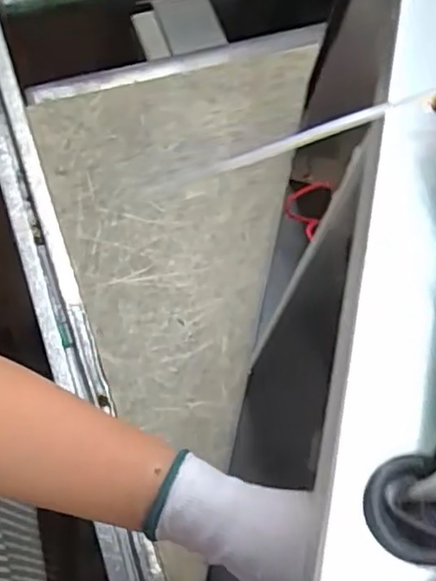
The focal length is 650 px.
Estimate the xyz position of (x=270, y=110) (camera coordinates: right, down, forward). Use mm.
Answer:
(46, -166, 648)

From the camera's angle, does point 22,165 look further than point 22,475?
Yes

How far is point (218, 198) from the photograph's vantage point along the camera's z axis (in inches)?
23.77

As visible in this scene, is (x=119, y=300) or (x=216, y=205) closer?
(x=119, y=300)

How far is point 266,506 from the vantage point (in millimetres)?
323

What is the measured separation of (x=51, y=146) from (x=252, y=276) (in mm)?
223

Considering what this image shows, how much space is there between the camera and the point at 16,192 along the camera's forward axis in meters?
0.581

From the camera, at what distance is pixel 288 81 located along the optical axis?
2.183 ft

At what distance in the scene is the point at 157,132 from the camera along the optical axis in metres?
0.633

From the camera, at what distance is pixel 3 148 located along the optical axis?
1.982 ft

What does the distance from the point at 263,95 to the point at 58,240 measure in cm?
24.7

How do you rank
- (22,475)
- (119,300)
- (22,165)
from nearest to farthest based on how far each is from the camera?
(22,475), (119,300), (22,165)

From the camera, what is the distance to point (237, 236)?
1.938 ft

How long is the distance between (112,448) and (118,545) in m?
0.162

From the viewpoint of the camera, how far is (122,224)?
1.909 feet

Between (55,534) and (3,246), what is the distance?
552 millimetres

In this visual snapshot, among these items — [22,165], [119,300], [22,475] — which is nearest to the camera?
[22,475]

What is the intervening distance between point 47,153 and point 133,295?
16.5 cm

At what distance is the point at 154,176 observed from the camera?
0.605 metres

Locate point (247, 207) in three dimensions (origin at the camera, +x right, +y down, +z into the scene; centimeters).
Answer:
(2.4, -7.1, 60.5)

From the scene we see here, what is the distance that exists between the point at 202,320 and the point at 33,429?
23.3 centimetres

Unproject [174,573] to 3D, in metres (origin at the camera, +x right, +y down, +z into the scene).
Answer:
(-0.032, 0.208, 0.453)
